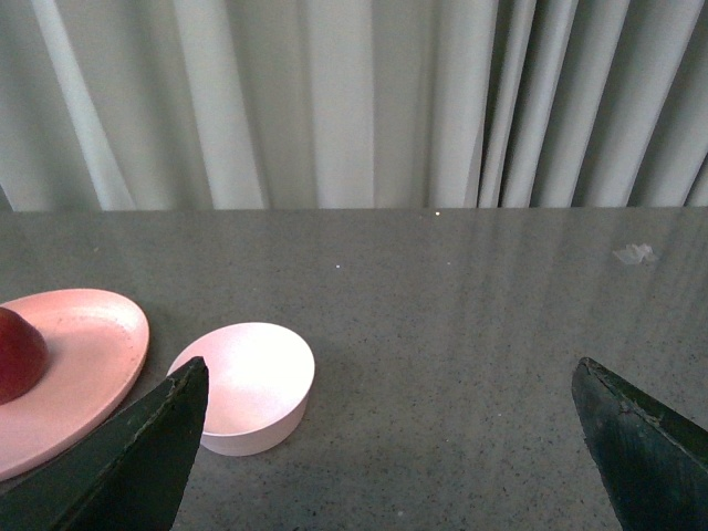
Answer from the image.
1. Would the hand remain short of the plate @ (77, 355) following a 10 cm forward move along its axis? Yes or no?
Yes.
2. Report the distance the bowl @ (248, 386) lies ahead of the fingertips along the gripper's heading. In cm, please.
Measured along the approach axis, the fingertips are short of the bowl @ (248, 386) by 21.8 cm.
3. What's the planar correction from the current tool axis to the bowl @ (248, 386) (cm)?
To center the bowl @ (248, 386) on the tool axis, the gripper moves 10.6 cm to the left and 22.3 cm down.
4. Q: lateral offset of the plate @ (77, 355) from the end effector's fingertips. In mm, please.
The lateral move that lines the hand up with the plate @ (77, 355) is 284 mm to the left.
